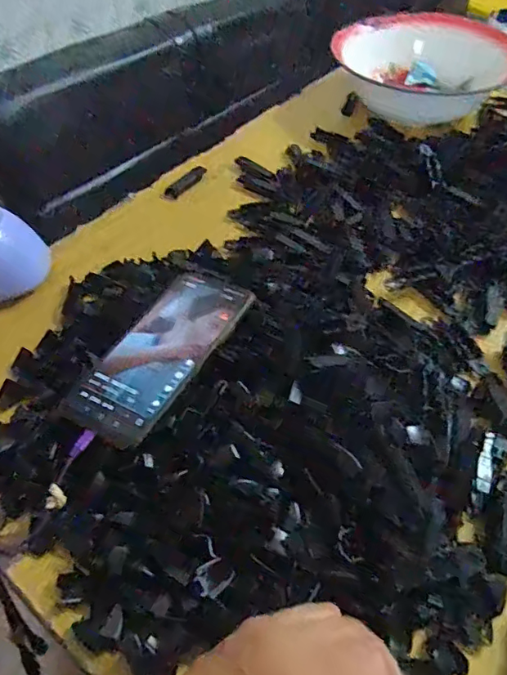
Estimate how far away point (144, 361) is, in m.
0.40
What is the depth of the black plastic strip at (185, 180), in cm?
61.0
